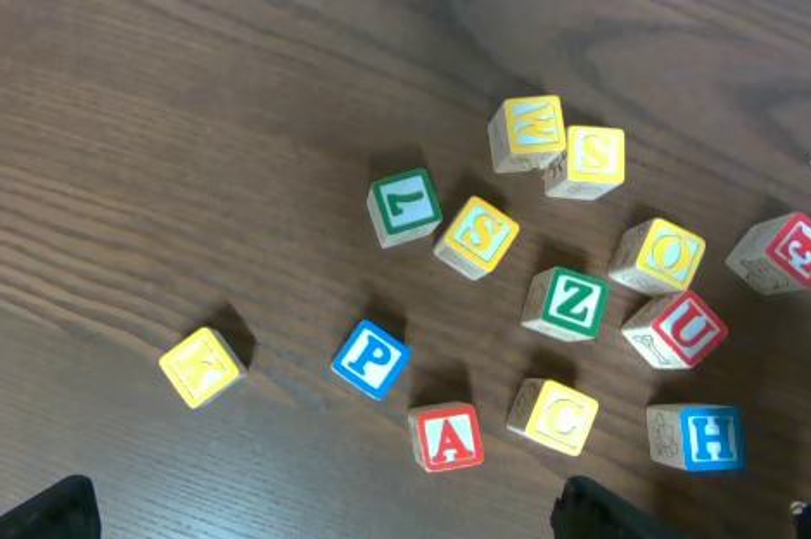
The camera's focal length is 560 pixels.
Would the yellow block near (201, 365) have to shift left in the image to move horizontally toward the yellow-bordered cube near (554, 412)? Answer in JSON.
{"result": "no"}
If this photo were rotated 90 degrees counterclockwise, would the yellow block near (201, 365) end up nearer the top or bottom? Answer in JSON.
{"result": "bottom"}
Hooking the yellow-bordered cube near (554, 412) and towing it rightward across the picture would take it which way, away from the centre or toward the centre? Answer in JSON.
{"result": "away from the centre"}
